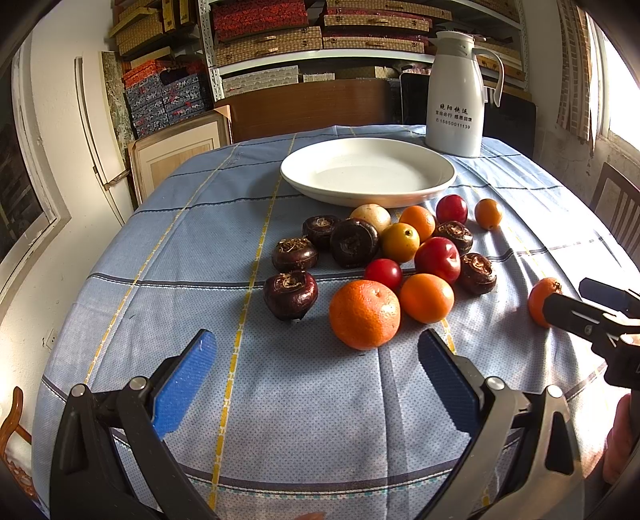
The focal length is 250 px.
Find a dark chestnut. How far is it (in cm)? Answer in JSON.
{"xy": [354, 237], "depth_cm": 21.2}
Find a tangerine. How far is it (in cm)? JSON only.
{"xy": [363, 309], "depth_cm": 14.1}
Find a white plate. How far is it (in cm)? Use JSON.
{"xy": [352, 172], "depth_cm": 37.0}
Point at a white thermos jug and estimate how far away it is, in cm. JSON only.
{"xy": [456, 87], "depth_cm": 35.0}
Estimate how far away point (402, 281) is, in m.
0.203
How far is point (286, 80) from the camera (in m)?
0.996
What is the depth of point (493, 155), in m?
0.449
